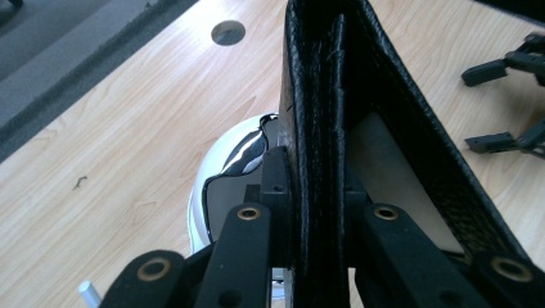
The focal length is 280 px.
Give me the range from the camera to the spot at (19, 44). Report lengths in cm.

119.6 cm

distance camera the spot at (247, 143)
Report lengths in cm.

19.3 cm

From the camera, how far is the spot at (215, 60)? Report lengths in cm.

37.6 cm

